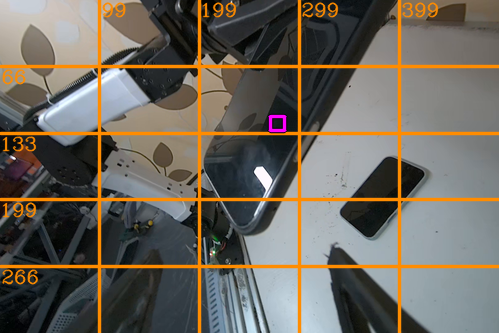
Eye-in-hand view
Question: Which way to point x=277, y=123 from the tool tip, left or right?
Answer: right

